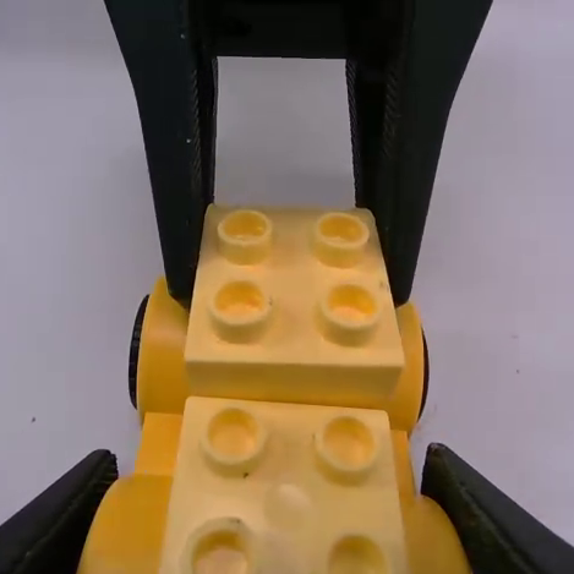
Relative to the gripper, how far over to the left or right is the four-stud brick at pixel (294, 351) in mm? -> right: 4
In the gripper's own frame, where vertically is the four-stud brick compared with the gripper's line of pointing in mm? -> up: 33
